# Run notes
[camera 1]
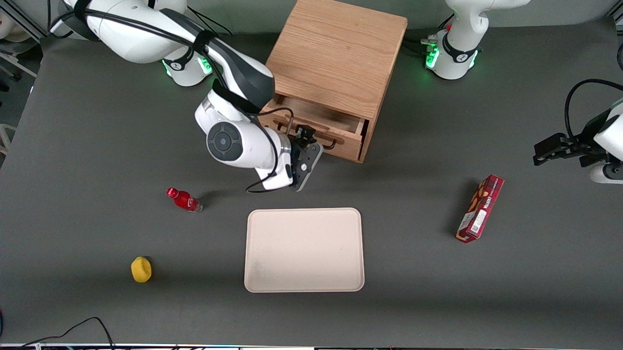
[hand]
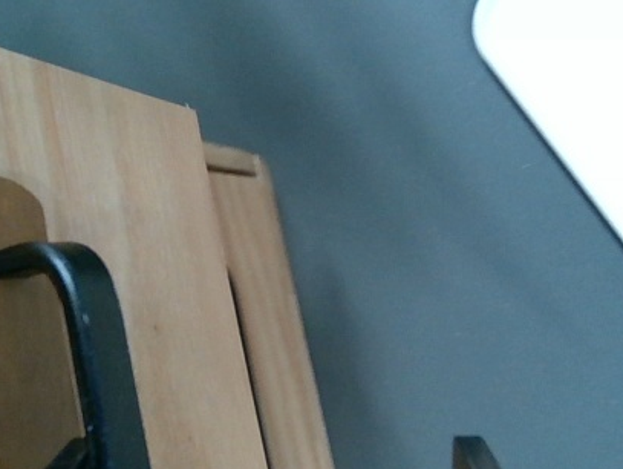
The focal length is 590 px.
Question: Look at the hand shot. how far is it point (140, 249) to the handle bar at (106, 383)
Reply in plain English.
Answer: 0.096 m

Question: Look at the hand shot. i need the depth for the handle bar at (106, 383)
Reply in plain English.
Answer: Estimated at 0.132 m.

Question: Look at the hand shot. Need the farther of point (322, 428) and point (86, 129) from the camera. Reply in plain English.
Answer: Looks like point (322, 428).

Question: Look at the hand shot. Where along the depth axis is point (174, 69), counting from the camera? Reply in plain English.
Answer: 0.476 m from the camera.

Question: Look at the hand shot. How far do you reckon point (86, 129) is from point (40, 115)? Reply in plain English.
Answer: Somewhere around 0.018 m.

